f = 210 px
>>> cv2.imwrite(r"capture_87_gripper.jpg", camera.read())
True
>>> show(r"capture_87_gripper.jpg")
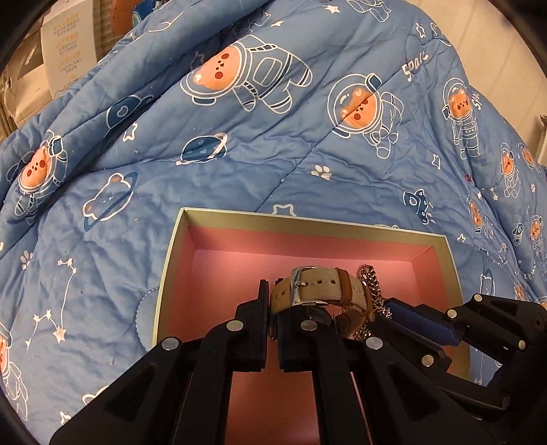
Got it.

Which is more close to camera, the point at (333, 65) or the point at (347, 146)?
the point at (333, 65)
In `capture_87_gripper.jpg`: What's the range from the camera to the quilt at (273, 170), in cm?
19.2 cm
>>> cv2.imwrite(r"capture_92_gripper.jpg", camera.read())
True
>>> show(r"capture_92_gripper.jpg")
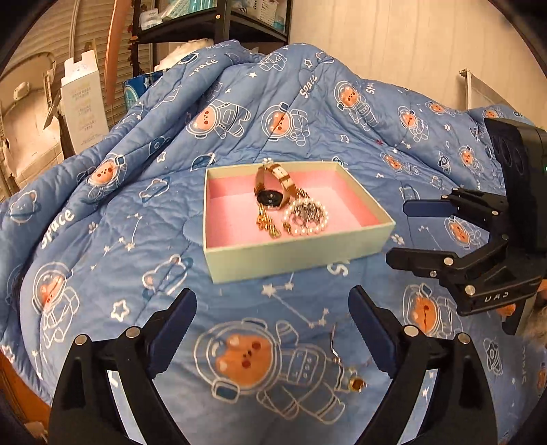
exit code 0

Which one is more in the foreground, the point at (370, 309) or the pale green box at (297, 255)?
the point at (370, 309)
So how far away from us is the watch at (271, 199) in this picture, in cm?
28.5 cm
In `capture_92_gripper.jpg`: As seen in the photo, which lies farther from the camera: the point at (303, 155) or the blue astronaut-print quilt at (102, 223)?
the point at (303, 155)
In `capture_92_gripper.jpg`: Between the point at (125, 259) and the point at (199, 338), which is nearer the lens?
the point at (199, 338)
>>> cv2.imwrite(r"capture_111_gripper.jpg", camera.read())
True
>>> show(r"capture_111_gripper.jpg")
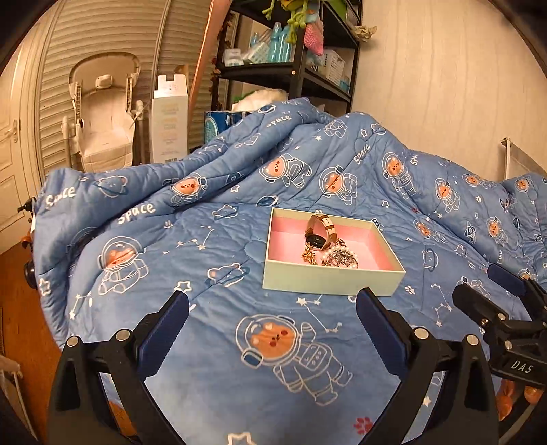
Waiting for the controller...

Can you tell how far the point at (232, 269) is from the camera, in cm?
28.9 cm
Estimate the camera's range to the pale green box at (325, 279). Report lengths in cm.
25.6 cm
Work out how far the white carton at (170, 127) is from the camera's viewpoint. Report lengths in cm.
53.0 cm
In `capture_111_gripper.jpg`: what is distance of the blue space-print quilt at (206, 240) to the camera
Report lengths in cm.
32.7 cm
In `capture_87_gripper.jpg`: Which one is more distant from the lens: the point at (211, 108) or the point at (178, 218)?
the point at (211, 108)
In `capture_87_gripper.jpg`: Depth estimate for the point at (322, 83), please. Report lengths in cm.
16.1 cm
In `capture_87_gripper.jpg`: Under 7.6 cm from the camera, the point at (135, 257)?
no
